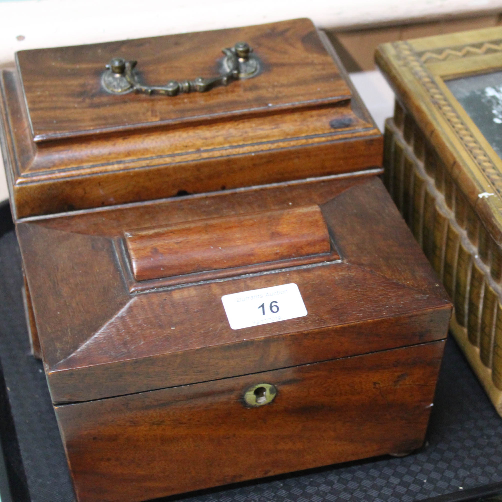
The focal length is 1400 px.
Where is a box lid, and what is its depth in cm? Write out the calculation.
Location: (213, 257)
Edges: (31, 306), (427, 265)
Span in pixels = √((427 - 31)² + (306 - 265)²) = 398 px
Physical span ≈ 20.6 cm
Distance from the camera = focal length × physical span / span in pixels = 1400 × 20.6 / 398 = 72.5 cm
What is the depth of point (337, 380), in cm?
73.6
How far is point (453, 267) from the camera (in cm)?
82.7
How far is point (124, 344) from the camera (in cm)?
69.4
